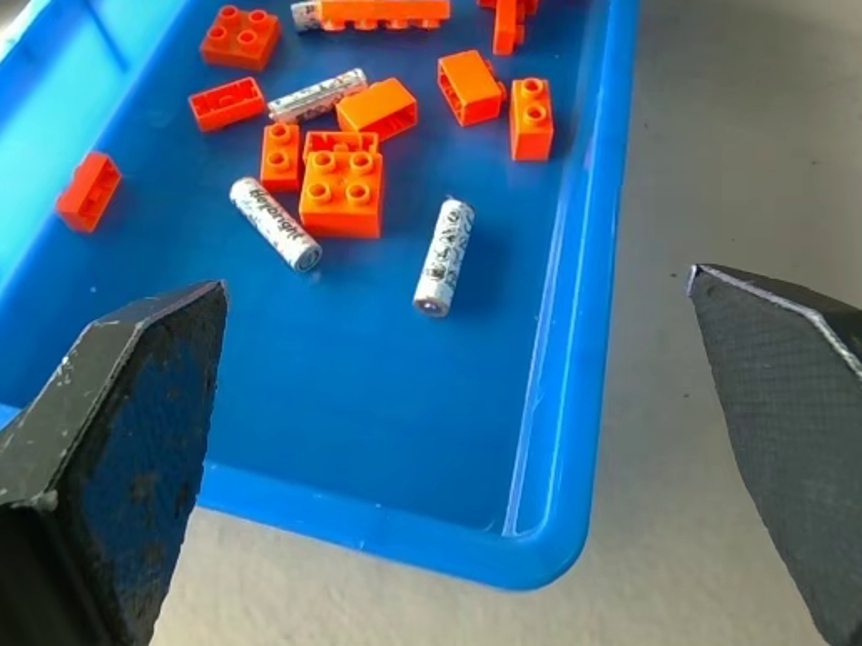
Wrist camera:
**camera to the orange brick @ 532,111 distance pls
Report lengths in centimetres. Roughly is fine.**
about 26cm

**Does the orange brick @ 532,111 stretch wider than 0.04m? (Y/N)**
N

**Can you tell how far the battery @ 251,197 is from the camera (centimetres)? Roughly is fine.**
about 26cm

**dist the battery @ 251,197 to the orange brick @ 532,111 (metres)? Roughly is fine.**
about 0.12m

